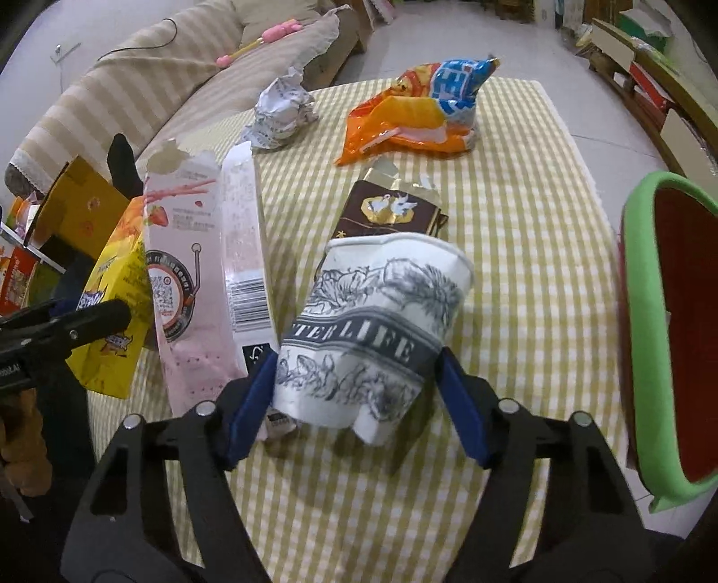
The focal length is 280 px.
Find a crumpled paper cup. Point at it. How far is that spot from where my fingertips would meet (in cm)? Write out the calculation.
Where the fingertips would meet: pixel (359, 358), depth ≈ 12.9 cm
Crumpled paper cup: pixel (381, 323), depth ≈ 9.4 cm
Forward = object depth − fingertip depth = 9.4 − 12.9 = -3.5 cm
Right of the fingertips ≈ 0.7 cm
Down from the fingertips ≈ -2.2 cm
Total distance = √(forward² + right² + down²) = √((-3.5)² + 0.7² + (-2.2)²) = 4.2 cm
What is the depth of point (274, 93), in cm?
19.9
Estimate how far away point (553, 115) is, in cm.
17.4
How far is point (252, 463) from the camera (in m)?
0.125
